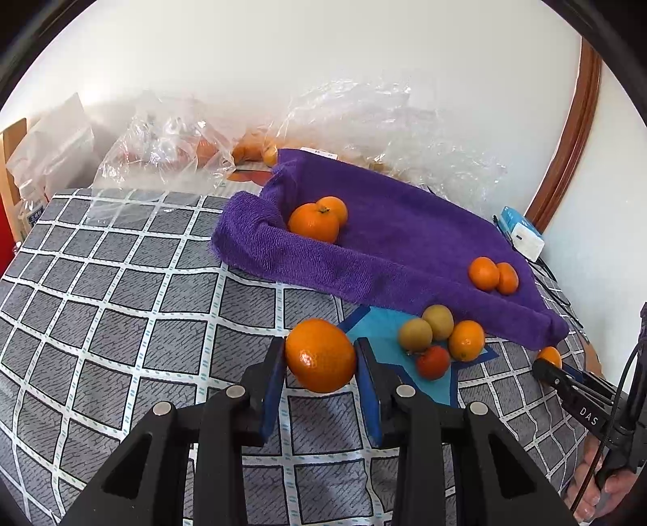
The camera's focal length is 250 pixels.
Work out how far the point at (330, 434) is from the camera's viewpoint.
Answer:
Around 4.4 in.
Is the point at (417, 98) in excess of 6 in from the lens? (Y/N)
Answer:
Y
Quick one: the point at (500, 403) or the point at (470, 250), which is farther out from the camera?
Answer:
The point at (470, 250) lies farther out.
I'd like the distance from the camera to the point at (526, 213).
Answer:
I'd say 20.4 in.
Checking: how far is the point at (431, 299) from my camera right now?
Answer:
7.0 in or so.
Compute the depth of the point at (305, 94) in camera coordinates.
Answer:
Looks like 12.1 in.
